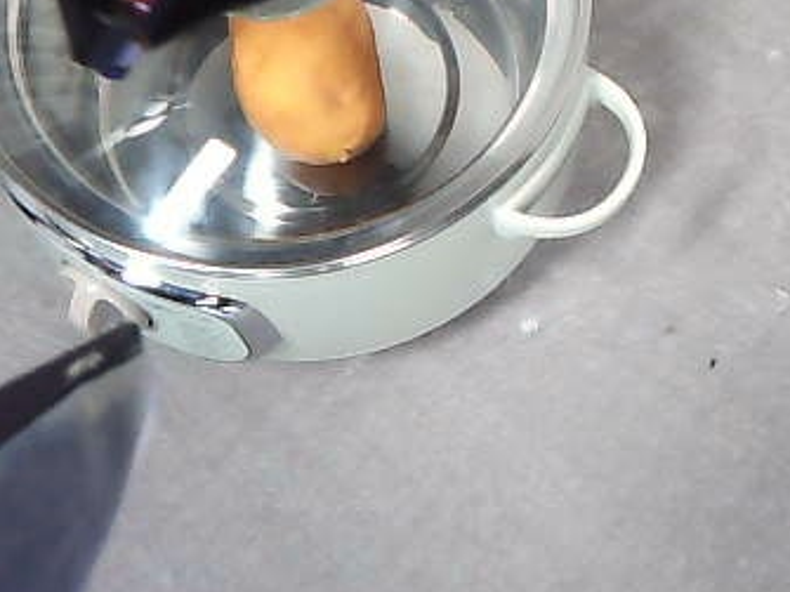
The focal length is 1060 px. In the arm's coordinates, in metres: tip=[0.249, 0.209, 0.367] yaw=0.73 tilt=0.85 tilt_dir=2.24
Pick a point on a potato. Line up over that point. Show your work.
Potato: pixel (307, 76)
Where the gripper would land: (440, 590)
Gap right in the image ≈ -0.063 m
Gap up in the image ≈ 0.182 m
Image right, in the arm's axes = (cos(yaw), sin(yaw)) = (cos(0.73), sin(0.73)) = (0.745, 0.667)
Image up, in the arm's axes = (-sin(yaw), cos(yaw)) = (-0.667, 0.745)
Move = gap right × image right + gap up × image up = -0.063 × (0.745, 0.667) + 0.182 × (-0.667, 0.745) = (-0.168, 0.094) m
Target = tip + move = (0.249, 0.209) + (-0.168, 0.094) = (0.081, 0.303) m
Length of the move = √((-0.168)² + 0.094²) = 0.193 m
Lined up before moving (within 0.02 m)? 0.193 ≥ 0.02, so no
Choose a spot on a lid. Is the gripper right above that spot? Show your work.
Lid: pixel (149, 166)
Where the gripper would land: (440, 590)
Gap right in the image ≈ -0.131 m
Gap up in the image ≈ 0.161 m
Image right, in the arm's axes = (cos(yaw), sin(yaw)) = (cos(0.73), sin(0.73)) = (0.745, 0.667)
Image up, in the arm's axes = (-sin(yaw), cos(yaw)) = (-0.667, 0.745)
Move = gap right × image right + gap up × image up = -0.131 × (0.745, 0.667) + 0.161 × (-0.667, 0.745) = (-0.205, 0.033) m
Target = tip + move = (0.249, 0.209) + (-0.205, 0.033) = (0.044, 0.242) m
Length of the move = √((-0.205)² + 0.033²) = 0.208 m
Lined up (within 0.02 m)? 0.208 ≥ 0.02, so no
